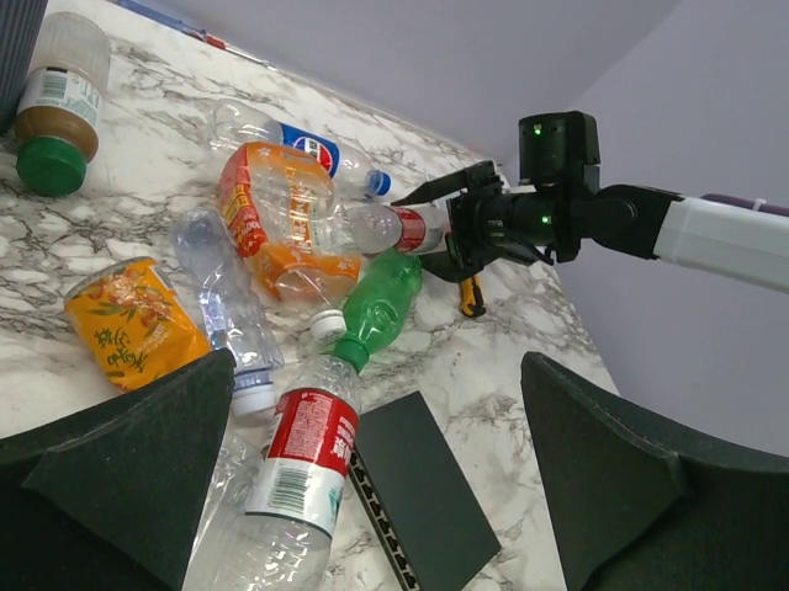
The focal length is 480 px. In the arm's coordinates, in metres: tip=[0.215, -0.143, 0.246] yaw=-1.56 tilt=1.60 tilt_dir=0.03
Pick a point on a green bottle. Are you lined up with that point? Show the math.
Green bottle: at (376, 307)
Going straight down, the gripper lands at: (149, 539)
Gap right in the image ≈ 0.118 m
Gap up in the image ≈ 0.210 m
Image right, in the arm's axes = (cos(yaw), sin(yaw)) = (cos(-1.56), sin(-1.56)) = (0.011, -1.000)
Image up, in the arm's axes = (-sin(yaw), cos(yaw)) = (1.000, 0.011)
Move = gap right · image right + gap up · image up = 0.118 · (0.011, -1.000) + 0.210 · (1.000, 0.011) = (0.211, -0.116) m
New position = tip + move = (0.215, -0.143) + (0.211, -0.116) = (0.426, -0.259) m
Length of the move = √(0.211² + (-0.116)²) = 0.241 m
Lined up (within 0.02 m)? 0.241 ≥ 0.02, so no
